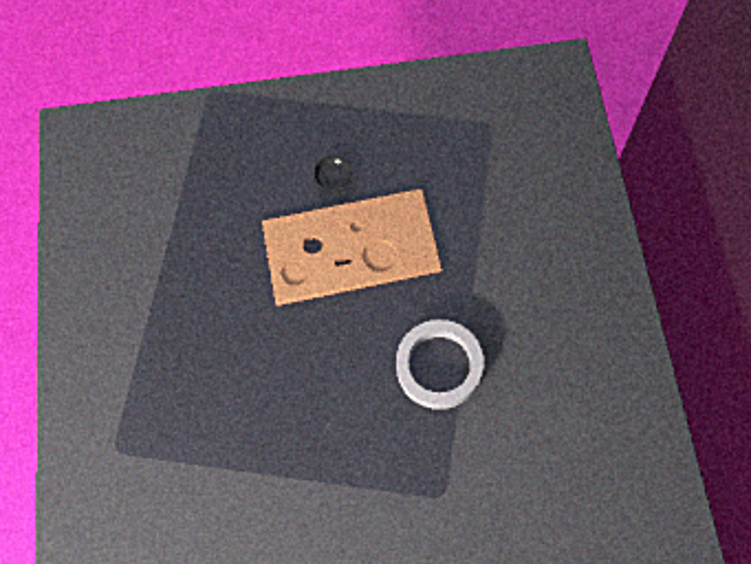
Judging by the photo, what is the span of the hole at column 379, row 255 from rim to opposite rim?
4.4 cm.
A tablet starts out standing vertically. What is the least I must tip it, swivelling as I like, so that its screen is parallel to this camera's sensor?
69 deg.
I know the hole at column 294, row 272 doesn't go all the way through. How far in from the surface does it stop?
0.4 cm.
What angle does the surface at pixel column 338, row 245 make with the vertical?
89 deg.
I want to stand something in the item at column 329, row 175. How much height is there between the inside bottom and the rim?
0.9 cm.
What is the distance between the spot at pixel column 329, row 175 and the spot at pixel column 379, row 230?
10.8 cm.
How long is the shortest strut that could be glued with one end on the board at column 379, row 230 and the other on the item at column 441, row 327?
6.9 cm.
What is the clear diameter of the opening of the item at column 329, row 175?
5.0 cm.
